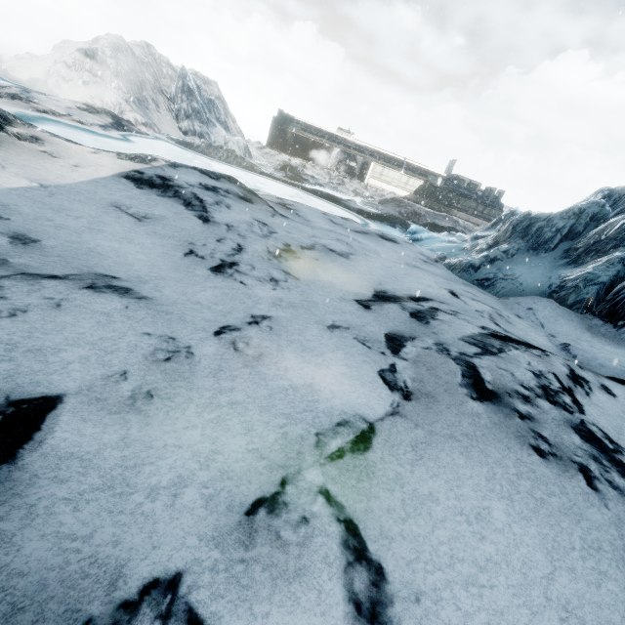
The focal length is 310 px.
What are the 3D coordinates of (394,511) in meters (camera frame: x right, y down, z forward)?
(0.62, 1.51, 2.37)

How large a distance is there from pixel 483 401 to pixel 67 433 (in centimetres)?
421

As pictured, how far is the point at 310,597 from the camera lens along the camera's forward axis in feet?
5.52

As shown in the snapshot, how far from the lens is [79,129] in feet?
47.2

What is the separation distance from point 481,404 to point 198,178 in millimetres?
9430

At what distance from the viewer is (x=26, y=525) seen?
4.99 feet

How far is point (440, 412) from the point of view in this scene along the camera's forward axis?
3596 mm

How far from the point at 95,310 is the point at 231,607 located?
2.90 metres

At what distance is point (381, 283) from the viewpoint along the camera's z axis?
784 cm

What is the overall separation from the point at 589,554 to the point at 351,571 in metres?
2.22

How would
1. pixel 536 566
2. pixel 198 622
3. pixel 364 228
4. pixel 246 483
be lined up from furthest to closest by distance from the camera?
pixel 364 228, pixel 536 566, pixel 246 483, pixel 198 622

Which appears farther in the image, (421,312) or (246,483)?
(421,312)

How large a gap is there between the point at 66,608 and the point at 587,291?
12631mm

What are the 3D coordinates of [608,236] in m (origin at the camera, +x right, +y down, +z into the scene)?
(9.95, -2.54, 10.49)

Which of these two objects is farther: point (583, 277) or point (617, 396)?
point (583, 277)

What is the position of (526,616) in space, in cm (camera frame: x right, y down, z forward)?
(141, 201, 206)

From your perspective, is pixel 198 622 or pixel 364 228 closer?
pixel 198 622

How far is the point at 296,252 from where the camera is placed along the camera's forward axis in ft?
24.7

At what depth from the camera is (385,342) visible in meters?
4.67

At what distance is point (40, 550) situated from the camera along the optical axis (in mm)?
1468

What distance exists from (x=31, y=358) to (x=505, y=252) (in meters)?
13.9

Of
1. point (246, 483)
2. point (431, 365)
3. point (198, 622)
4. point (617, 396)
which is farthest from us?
point (617, 396)

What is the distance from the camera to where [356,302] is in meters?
6.03
